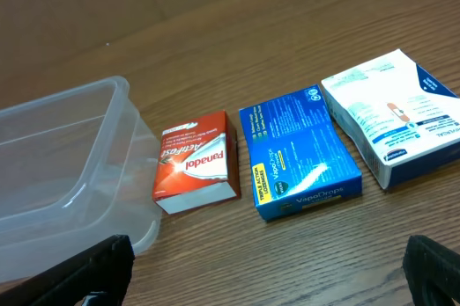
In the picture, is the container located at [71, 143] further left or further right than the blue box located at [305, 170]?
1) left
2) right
1) left
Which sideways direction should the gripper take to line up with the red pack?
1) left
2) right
1) left
